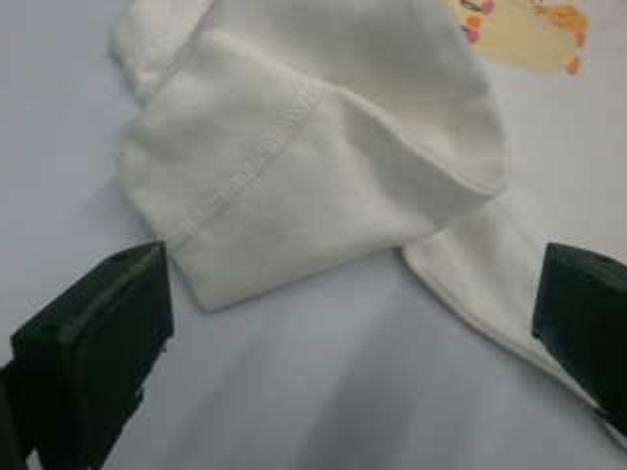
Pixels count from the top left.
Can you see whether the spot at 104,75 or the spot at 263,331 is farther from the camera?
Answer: The spot at 104,75.
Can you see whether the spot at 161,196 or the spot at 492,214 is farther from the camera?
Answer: The spot at 492,214.
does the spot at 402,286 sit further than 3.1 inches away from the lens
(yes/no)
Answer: Yes.
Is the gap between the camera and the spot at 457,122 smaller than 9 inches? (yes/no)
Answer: Yes.
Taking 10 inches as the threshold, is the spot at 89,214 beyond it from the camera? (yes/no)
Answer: No.
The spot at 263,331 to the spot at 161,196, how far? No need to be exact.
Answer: 2 inches.
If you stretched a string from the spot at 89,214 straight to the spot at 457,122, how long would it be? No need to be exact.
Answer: 5 inches.
